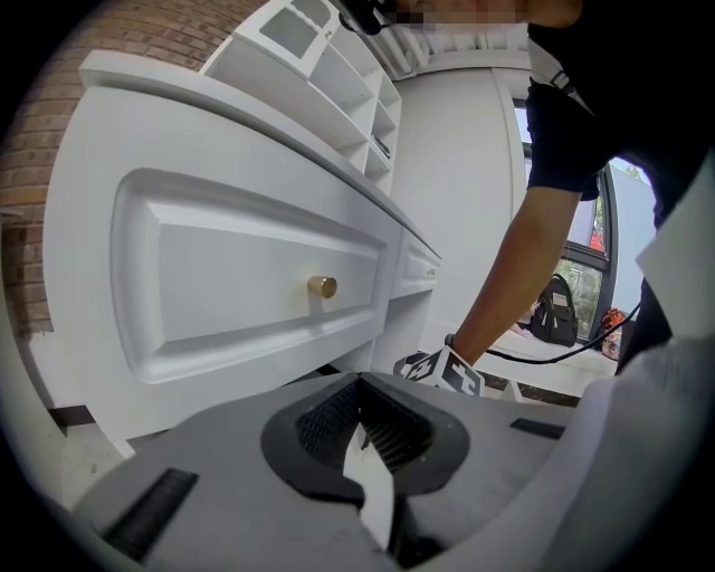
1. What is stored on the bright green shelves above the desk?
The shelves above the desk are white, not bright green.
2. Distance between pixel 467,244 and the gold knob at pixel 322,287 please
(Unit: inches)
46.6 inches
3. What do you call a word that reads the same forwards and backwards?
A palindrome
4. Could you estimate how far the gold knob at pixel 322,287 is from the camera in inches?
6.6 inches
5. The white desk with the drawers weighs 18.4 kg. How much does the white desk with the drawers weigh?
The white desk with the drawers weighs 18.4 kg.
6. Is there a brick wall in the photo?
Yes, there is.
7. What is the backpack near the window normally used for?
It is normally used for carrying belongings on a person's back.
